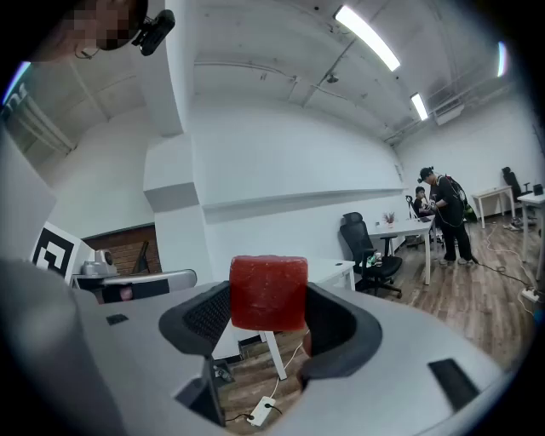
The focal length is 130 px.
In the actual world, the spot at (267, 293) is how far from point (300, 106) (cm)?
253.3

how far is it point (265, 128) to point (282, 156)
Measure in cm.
44.2

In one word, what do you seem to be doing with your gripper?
Holding

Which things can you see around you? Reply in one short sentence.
I can see a red block-like object, gripper jaws, white desks, black office chairs, people, a power strip and ceiling lights.

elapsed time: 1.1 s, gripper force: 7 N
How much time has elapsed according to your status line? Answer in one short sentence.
The elapsed time is 1.1 s.

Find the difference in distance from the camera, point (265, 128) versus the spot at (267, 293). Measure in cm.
128.5

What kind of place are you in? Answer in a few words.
An office-like room with wooden flooring

